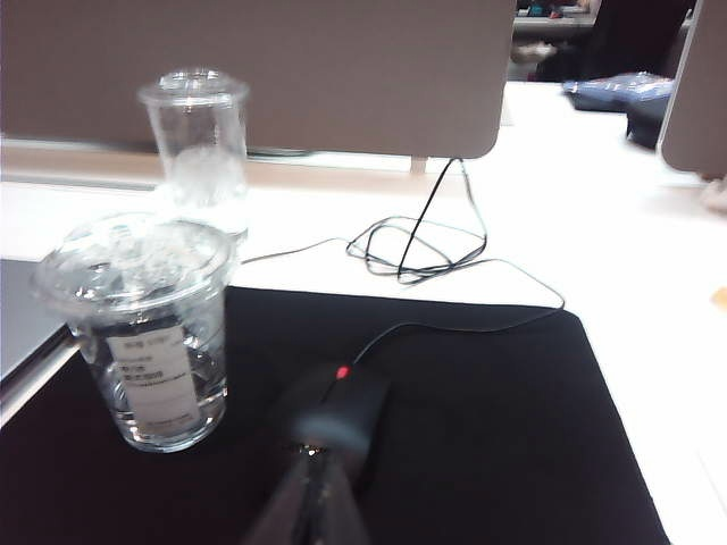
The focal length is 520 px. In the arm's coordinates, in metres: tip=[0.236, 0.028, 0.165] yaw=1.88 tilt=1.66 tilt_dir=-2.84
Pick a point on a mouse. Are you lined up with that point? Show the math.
Mouse: at (331, 414)
Spot straight below the gripper: below the picture
Gap right in the picture: about -0.011 m
Gap up in the picture: about 0.142 m
Picture right, in the arm's axes = (cos(yaw), sin(yaw)) = (cos(1.88), sin(1.88)) = (-0.304, 0.953)
Picture up, in the arm's axes = (-sin(yaw), cos(yaw)) = (-0.953, -0.304)
Move = gap right * picture right + gap up * picture up = -0.011 * (-0.304, 0.953) + 0.142 * (-0.953, -0.304) = (-0.132, -0.054) m
Goal = tip + move = (0.236, 0.028) + (-0.132, -0.054) = (0.104, -0.026) m
Distance to move = sqrt((-0.132)^2 + (-0.054)^2) = 0.143 m
Lined up (within 0.02 m)? 0.143 >= 0.02, so no
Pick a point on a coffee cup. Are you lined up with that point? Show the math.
Coffee cup: at (147, 334)
Spot straight below the gripper: below the picture
Gap right in the picture: about -0.096 m
Gap up in the picture: about 0.131 m
Picture right, in the arm's axes = (cos(yaw), sin(yaw)) = (cos(1.88), sin(1.88)) = (-0.304, 0.953)
Picture up, in the arm's axes = (-sin(yaw), cos(yaw)) = (-0.953, -0.304)
Move = gap right * picture right + gap up * picture up = -0.096 * (-0.304, 0.953) + 0.131 * (-0.953, -0.304) = (-0.096, -0.131) m
Goal = tip + move = (0.236, 0.028) + (-0.096, -0.131) = (0.140, -0.103) m
Distance to move = sqrt((-0.096)^2 + (-0.131)^2) = 0.162 m
Lined up (within 0.02 m)? 0.162 >= 0.02, so no
